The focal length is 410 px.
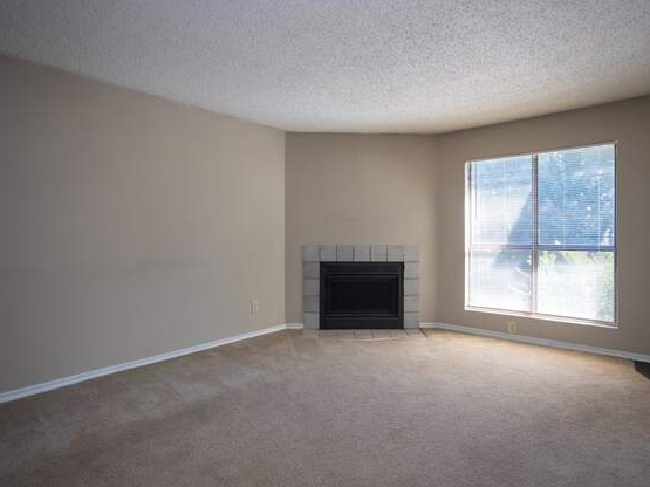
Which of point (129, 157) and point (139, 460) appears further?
point (129, 157)

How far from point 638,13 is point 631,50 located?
0.51 metres

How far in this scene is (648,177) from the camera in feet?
11.3

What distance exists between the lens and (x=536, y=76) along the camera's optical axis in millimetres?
3048

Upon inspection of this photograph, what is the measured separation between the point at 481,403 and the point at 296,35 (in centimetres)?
264

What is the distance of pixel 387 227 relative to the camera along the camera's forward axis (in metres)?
4.87

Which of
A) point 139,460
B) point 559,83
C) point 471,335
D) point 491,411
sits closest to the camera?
point 139,460

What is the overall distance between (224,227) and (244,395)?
1.90 meters

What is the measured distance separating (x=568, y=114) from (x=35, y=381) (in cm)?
504

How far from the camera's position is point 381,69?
9.76ft

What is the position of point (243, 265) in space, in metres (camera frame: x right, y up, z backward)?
(-0.88, -0.23, -4.43)

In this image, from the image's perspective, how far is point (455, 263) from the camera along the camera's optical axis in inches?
186

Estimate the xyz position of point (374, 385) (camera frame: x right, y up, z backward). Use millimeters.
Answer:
(368, -1059, -3014)

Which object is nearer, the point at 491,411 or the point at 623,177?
the point at 491,411

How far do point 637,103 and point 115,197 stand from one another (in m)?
4.57

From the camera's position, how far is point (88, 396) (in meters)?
2.90

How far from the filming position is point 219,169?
4199 mm

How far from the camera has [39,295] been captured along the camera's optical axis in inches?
118

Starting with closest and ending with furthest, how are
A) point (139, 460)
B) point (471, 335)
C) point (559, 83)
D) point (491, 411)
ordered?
1. point (139, 460)
2. point (491, 411)
3. point (559, 83)
4. point (471, 335)

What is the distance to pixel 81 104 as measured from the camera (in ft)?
10.5

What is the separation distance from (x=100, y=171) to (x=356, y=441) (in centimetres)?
280

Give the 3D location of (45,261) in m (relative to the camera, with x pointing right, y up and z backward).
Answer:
(-2.02, -0.13, -3.02)

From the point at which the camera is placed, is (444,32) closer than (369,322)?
Yes
